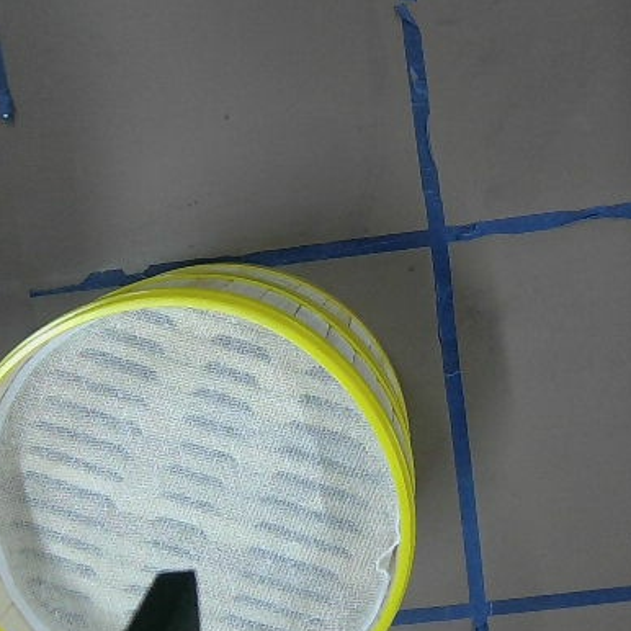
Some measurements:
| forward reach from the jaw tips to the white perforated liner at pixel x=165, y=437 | 22.1 cm. |
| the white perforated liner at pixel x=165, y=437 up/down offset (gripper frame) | Down 3.1 cm. |
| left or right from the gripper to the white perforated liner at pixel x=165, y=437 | Left. |
